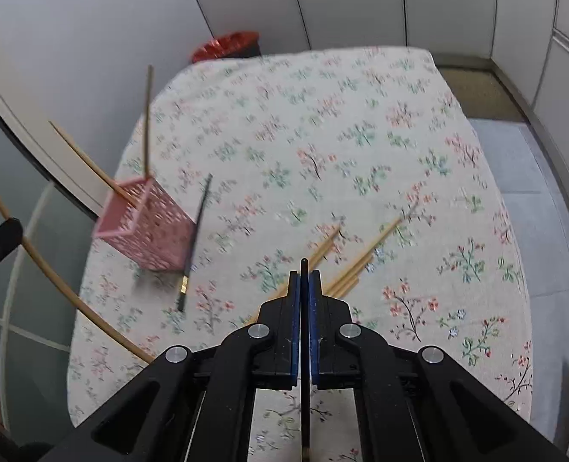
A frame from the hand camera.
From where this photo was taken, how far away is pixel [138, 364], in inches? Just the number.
10.1
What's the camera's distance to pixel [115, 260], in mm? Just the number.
350
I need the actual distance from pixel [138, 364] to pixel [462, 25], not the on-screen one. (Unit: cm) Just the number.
133.0
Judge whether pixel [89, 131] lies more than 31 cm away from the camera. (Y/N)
Y.
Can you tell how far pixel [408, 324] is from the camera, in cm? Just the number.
20.4
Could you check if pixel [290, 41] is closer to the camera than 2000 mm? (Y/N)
Y.
